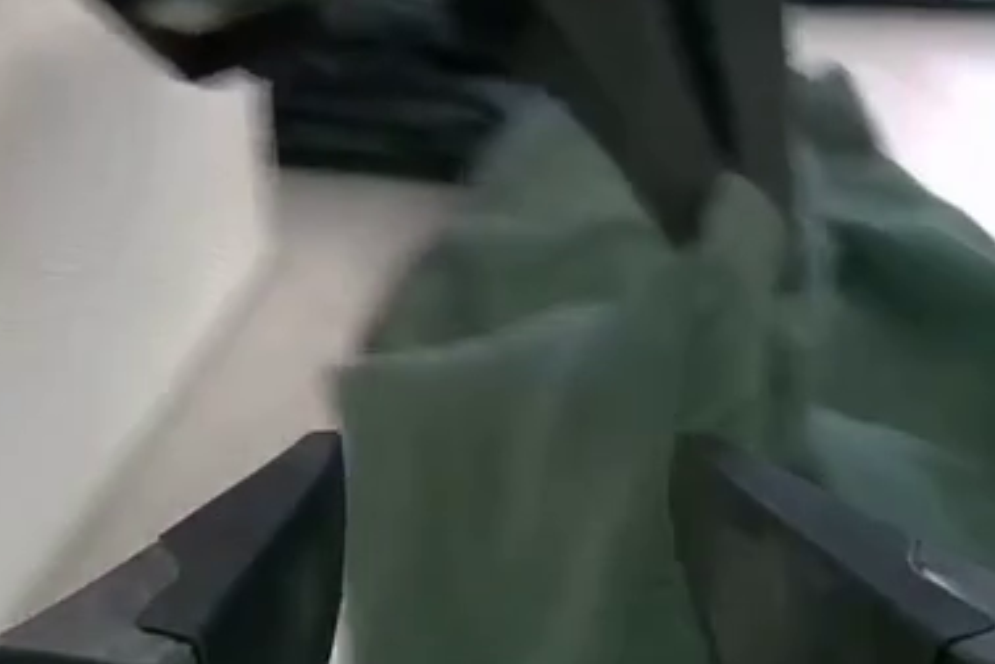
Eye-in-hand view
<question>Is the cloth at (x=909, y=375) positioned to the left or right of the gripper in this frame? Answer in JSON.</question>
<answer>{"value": "right"}</answer>
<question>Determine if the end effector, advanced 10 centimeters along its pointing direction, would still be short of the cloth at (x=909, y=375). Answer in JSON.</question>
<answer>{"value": true}</answer>
